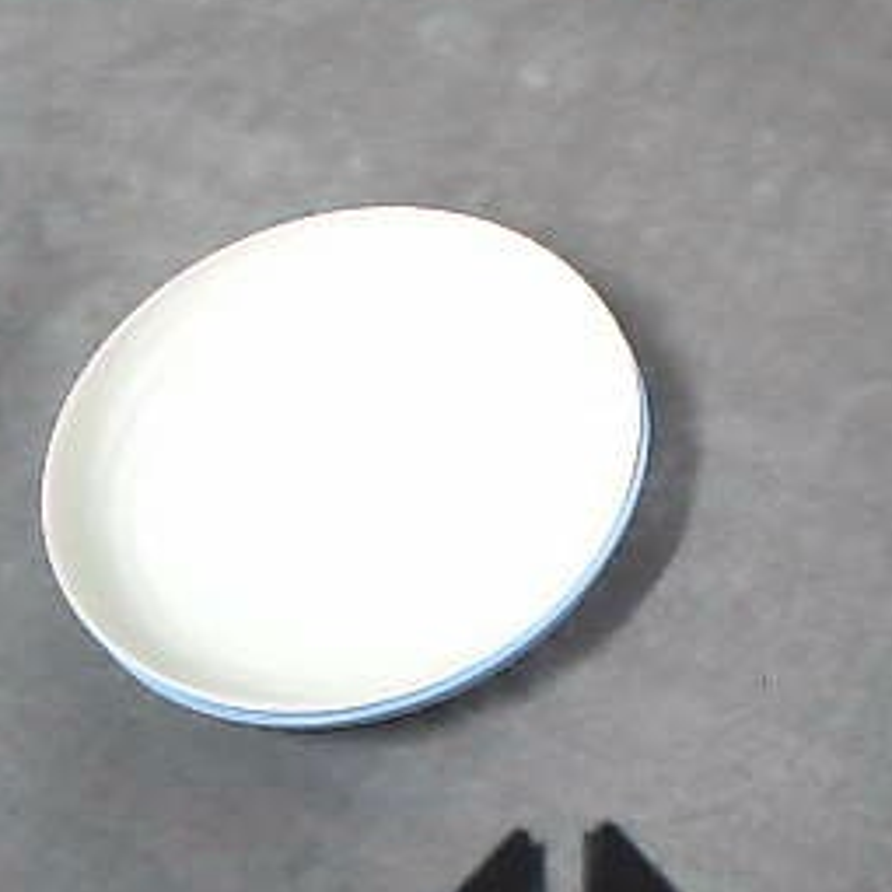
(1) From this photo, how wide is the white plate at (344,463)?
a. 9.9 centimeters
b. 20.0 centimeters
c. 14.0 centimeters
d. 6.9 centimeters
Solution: b. 20.0 centimeters
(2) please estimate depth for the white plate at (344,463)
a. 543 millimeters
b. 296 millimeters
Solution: a. 543 millimeters
